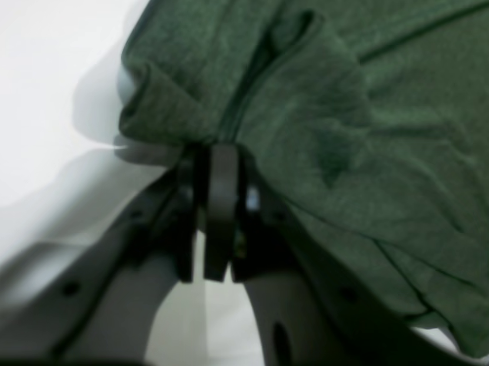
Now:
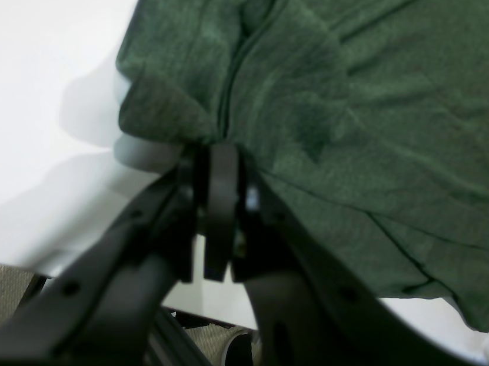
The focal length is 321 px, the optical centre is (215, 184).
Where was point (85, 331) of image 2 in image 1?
on the gripper
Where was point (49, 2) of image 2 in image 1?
[46, 69]
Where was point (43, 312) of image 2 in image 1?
on the gripper
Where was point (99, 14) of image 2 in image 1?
[101, 80]
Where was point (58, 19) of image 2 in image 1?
[56, 88]
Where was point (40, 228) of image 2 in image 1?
hidden
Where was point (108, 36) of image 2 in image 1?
[110, 103]
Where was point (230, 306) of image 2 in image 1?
out of view
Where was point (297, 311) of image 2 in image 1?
on the gripper
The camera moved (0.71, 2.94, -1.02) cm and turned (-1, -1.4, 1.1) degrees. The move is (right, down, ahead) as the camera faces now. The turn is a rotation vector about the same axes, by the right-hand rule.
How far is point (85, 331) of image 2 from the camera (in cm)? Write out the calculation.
Match in image 1: it moves with the camera, so can't triangulate
Estimated depth ≈ 5.5 cm
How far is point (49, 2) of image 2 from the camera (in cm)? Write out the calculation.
Match in image 1: (46, 69)
Lens distortion: small
Corrected for the turn = (46, 69) rotated by (1, 1.4, -1.1) degrees = (53, 67)
Parallax in y = 67 - 2 = 65 px
Pixels from centre = 67 - 184 = -117 px
Depth = (focal length · move down - pixels from centre · move ahead) / parallax = (321 · 2.94 - (-117) · (-1.02)) / 65 = (943.74 - 119.34) / 65 = 824.4 / 65 = 12.7 cm
